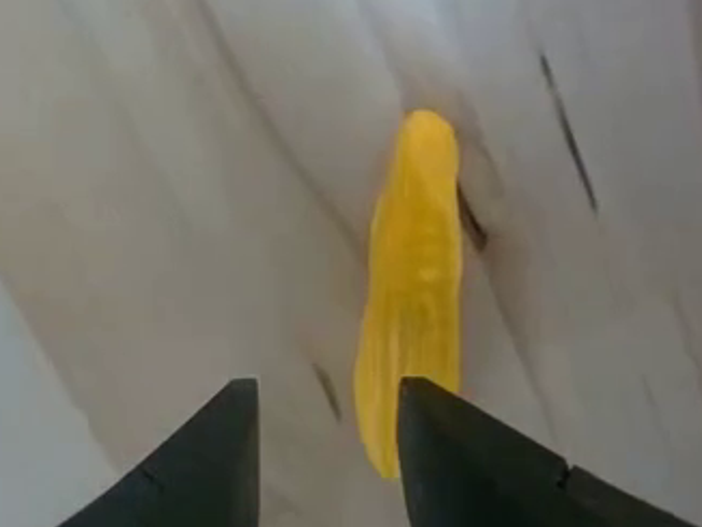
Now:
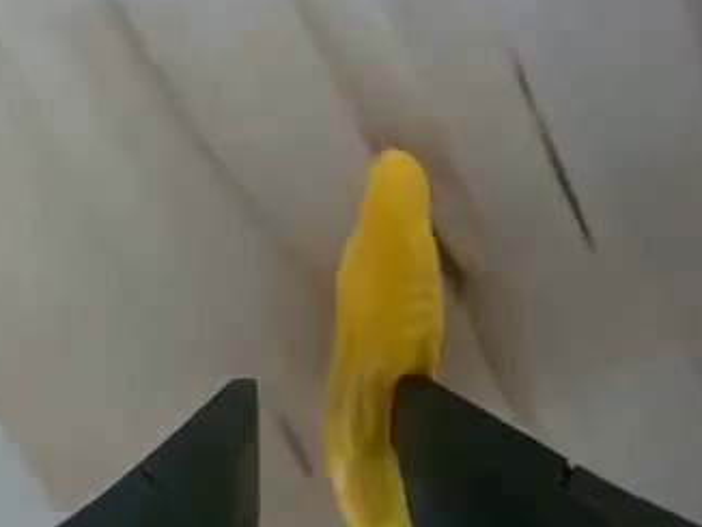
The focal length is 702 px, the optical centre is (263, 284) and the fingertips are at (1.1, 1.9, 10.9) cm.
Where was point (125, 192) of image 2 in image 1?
[186, 154]
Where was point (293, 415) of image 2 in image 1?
[327, 363]
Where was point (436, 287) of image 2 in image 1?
[455, 247]
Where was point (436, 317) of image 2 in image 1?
[454, 278]
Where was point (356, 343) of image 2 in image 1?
[384, 301]
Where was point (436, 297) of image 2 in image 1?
[454, 258]
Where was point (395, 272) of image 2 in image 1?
[419, 232]
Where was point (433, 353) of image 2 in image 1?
[453, 310]
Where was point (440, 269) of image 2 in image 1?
[462, 229]
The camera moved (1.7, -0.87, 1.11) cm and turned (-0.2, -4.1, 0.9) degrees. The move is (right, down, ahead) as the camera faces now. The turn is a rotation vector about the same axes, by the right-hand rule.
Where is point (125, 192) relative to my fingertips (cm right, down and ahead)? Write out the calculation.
Match in image 1: (186, 154)
Lens distortion: small
With the camera's turn undone = (186, 154) rotated by (0.2, 4.1, -0.9) degrees = (234, 153)
Shift in x = 234 - 125 = 109 px
Pixels from centre = 234 - 263 = -29 px
Depth = (focal length × move right - pixels from centre × move ahead) / shift = (702 × 1.7 - (-29) × 1.11) / 109 = (1193.4 - (-32.19)) / 109 = 1225.59 / 109 = 11.2 cm
Right of the camera = (x - centre x) × depth / focal length = (125 - 263) × 11.2 / 702 = -2.2 cm
Down from the camera = (y - centre y) × depth / focal length = (192 - 284) × 11.2 / 702 = -1.5 cm
Offset = (right, down, depth) - fingertips = (-2.2, -1.5, 11.2) - (1.1, 1.9, 10.9) = (-3.3, -3.4, 0.3) cm
Between the fingers? no
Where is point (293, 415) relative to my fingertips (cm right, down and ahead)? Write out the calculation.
Match in image 1: (327, 363)
Lens distortion: small
With the camera's turn undone = (327, 363) rotated by (0.2, 4.1, -0.9) degrees = (379, 360)
Shift in x = 379 - 293 = 86 px
Pixels from centre = 379 - 263 = 116 px
Depth = (focal length × move right - pixels from centre × move ahead) / shift = (702 × 1.7 - 116 × 1.11) / 86 = (1193.4 - 128.76) / 86 = 1064.64 / 86 = 12.4 cm
Right of the camera = (x - centre x) × depth / focal length = (293 - 263) × 12.4 / 702 = 0.5 cm
Down from the camera = (y - centre y) × depth / focal length = (415 - 284) × 12.4 / 702 = 2.3 cm
Offset = (right, down, depth) - fingertips = (0.5, 2.3, 12.4) - (1.1, 1.9, 10.9) = (-0.6, 0.4, 1.5) cm
Between the fingers? maybe
